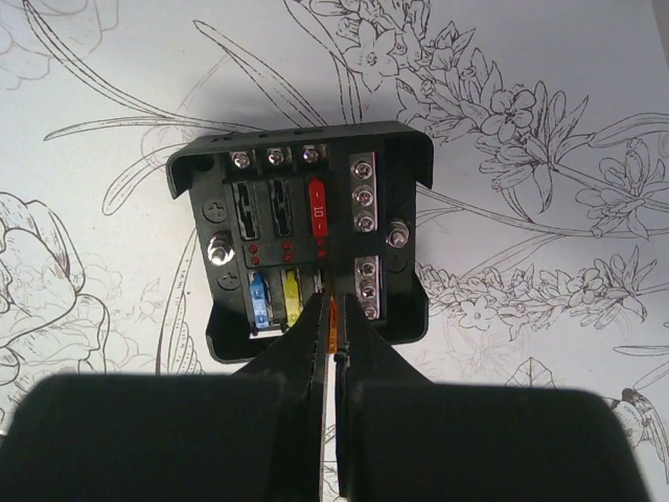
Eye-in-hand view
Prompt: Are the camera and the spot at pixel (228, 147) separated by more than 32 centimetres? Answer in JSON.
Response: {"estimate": false}

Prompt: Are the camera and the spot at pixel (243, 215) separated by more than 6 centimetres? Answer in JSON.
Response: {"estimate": true}

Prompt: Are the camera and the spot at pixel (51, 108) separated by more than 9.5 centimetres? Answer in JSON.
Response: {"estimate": true}

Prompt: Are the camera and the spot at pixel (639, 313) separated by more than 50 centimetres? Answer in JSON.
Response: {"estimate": false}

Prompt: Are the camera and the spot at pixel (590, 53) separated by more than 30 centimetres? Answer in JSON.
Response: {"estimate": false}

